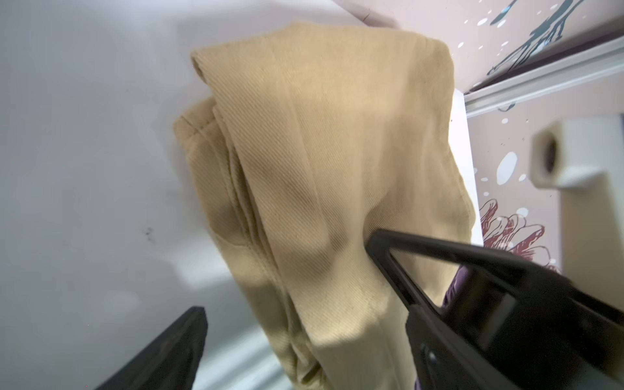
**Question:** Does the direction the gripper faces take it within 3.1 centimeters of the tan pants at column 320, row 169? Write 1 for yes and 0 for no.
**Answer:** 0

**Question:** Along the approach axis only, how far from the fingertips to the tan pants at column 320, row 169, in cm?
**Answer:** 4.1 centimeters.

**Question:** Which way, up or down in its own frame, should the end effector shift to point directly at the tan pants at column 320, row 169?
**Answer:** Up.

